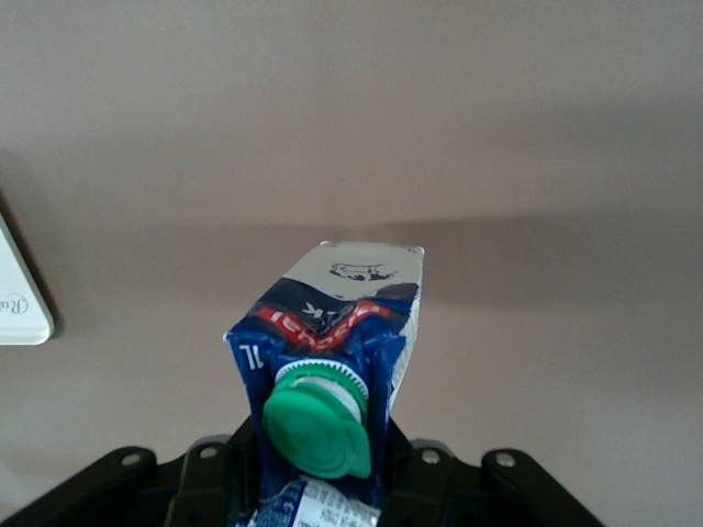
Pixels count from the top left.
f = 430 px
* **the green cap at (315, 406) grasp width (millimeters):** 30
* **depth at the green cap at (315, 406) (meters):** 0.114
